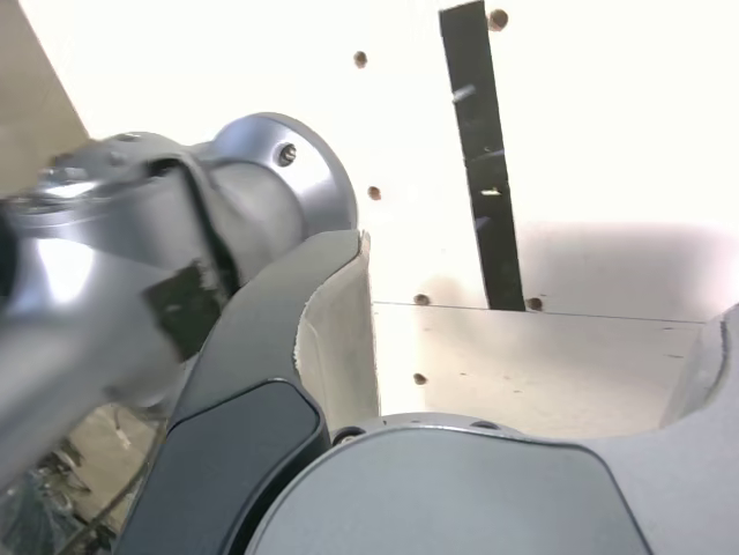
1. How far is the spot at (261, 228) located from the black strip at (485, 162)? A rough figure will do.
Roughly 11 centimeters.
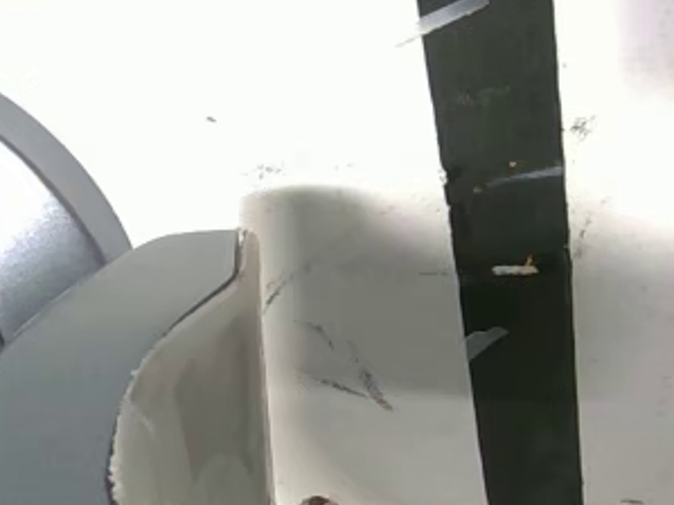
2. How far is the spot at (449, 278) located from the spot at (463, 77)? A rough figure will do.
Roughly 4 centimeters.
